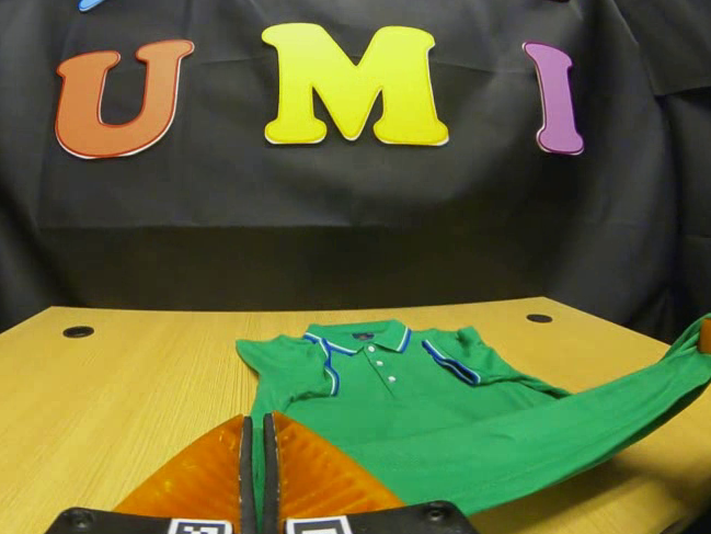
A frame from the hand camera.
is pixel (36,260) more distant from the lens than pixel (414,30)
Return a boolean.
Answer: False
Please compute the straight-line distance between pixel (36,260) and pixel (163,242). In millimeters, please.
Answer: 298mm
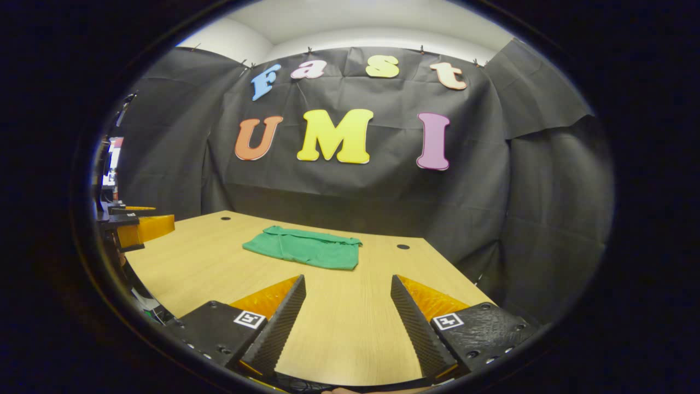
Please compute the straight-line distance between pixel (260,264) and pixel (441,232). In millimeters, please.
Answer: 745mm
